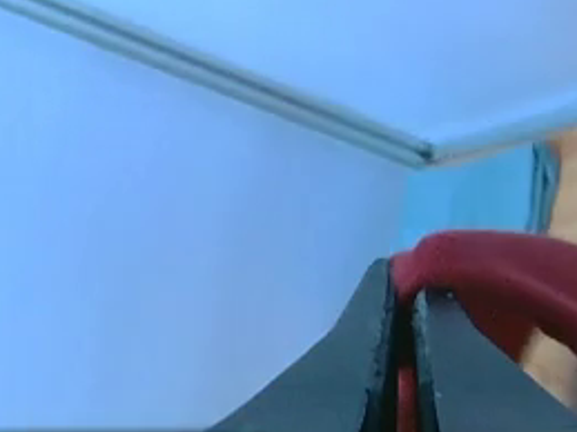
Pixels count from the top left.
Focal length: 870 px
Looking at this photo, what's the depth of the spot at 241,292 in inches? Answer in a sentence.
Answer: The camera is 39.9 inches from the spot at 241,292.
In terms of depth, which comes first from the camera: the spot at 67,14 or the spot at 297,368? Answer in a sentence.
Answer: The spot at 297,368 is the nearer one.
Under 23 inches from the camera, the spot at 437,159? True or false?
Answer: False
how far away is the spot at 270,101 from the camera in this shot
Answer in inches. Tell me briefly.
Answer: 40.4 inches.
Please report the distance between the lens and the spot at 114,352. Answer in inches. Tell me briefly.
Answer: Around 37.7 inches.
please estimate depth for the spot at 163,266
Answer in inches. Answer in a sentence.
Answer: It's roughly 38.8 inches from the lens.
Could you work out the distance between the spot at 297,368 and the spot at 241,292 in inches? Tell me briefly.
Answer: roughly 36.3 inches
